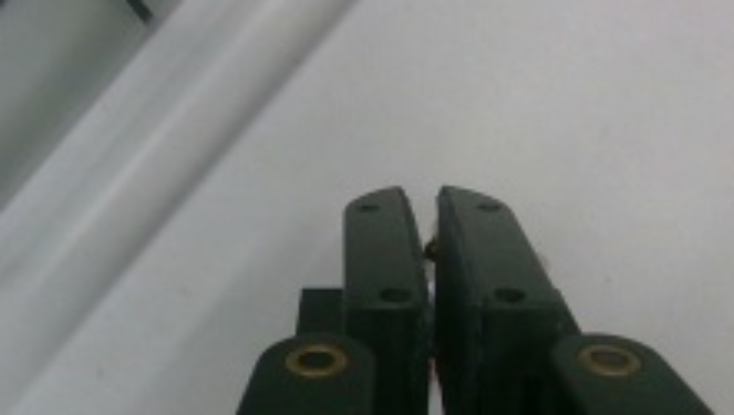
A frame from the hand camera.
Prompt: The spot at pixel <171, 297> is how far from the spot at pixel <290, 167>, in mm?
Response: around 34 mm

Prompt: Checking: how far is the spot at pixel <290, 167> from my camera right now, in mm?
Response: around 142 mm

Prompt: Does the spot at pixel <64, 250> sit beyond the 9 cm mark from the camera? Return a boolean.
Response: true

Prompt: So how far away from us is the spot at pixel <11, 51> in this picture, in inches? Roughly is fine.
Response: around 4 in

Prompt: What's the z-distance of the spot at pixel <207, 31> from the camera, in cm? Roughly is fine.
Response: around 15 cm

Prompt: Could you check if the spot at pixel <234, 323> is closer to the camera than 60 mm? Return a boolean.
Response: false

